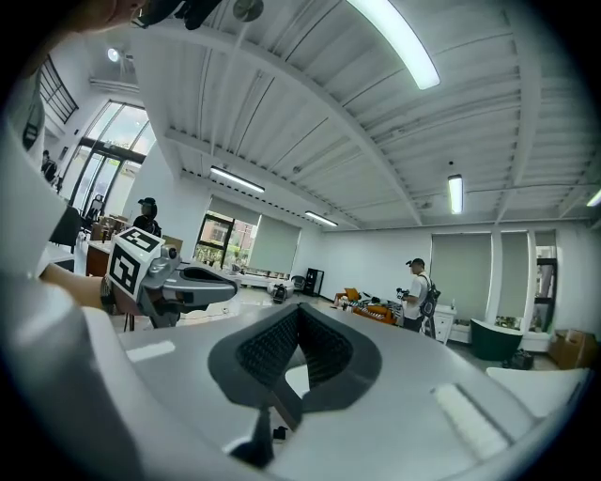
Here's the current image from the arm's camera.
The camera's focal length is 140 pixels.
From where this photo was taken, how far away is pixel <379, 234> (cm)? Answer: 417.8
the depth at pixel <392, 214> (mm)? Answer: 3393
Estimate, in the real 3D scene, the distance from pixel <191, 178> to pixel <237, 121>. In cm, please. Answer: 302.4
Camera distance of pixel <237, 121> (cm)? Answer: 159.4
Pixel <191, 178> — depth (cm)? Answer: 345.8
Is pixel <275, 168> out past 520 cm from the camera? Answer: no
